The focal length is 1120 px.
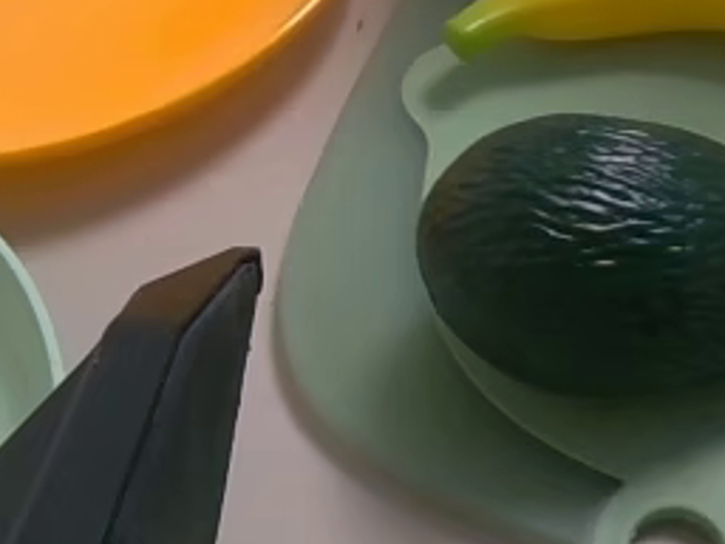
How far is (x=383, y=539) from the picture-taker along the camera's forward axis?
0.762 feet

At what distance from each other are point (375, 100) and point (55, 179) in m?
0.087

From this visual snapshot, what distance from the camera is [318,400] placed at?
0.254 metres

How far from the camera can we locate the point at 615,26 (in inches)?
11.59

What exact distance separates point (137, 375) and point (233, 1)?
0.249m

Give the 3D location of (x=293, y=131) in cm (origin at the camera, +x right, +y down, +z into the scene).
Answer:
(-1.8, -3.8, 30.6)

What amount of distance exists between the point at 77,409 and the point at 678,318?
133 mm

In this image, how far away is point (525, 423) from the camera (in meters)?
0.234

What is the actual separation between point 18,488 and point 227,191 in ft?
0.698

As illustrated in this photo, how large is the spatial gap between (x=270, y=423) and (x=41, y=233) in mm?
86

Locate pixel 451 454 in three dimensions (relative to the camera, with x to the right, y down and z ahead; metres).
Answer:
(0.019, 0.039, 0.239)

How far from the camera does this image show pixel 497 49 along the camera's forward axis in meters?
0.308

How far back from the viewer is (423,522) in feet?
0.765

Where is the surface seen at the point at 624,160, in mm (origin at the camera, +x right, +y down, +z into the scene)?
(49, -21, 206)

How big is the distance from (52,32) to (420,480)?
0.182 metres

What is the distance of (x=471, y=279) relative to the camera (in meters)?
0.209

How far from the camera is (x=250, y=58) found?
0.296m

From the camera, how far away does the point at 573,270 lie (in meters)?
0.199
